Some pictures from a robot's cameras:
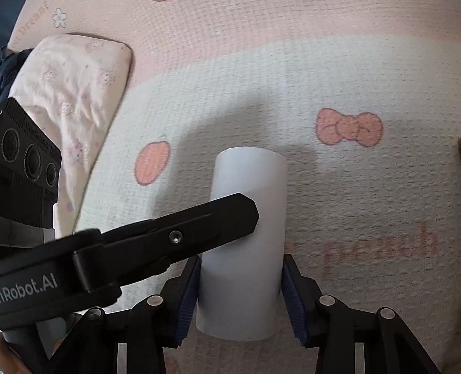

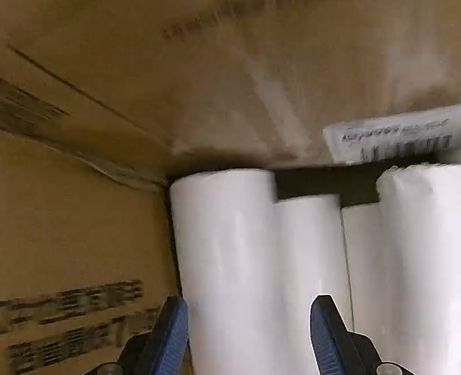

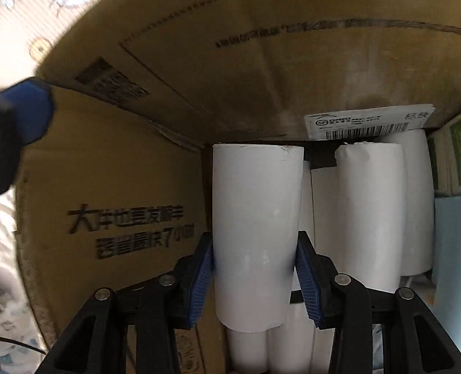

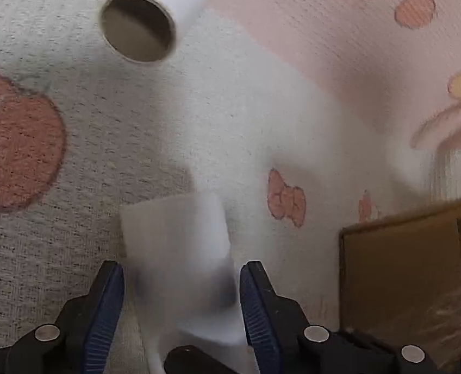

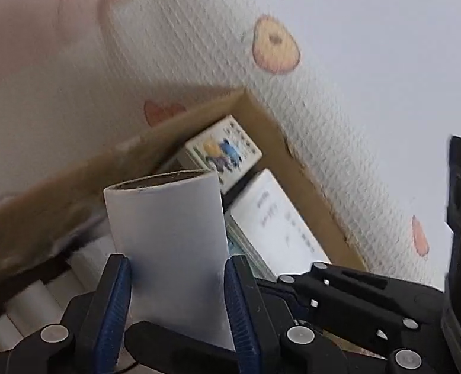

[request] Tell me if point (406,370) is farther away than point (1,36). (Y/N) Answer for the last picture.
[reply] N
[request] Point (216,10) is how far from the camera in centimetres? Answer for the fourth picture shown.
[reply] 22.5
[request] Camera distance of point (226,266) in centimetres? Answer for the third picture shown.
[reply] 9.7
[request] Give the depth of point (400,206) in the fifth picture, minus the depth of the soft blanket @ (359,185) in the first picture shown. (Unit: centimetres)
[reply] 24.2
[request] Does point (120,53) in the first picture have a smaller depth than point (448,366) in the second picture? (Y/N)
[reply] N
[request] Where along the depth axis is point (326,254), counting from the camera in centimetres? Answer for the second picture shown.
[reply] 14.8
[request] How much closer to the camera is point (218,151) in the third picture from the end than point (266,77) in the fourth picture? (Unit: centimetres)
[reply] 16.5
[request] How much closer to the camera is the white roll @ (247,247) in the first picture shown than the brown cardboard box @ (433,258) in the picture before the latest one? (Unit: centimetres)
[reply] 14.2
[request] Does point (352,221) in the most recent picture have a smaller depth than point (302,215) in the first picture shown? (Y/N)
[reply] N
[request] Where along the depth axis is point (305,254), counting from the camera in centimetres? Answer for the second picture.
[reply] 14.9
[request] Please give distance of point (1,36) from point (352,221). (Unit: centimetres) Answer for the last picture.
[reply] 42.3
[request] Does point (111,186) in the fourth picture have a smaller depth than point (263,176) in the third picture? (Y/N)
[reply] N
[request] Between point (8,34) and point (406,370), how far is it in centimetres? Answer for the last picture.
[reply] 43.4
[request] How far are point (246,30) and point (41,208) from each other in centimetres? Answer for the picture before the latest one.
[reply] 21.3
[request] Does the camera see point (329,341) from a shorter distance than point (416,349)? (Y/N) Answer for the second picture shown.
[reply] Y
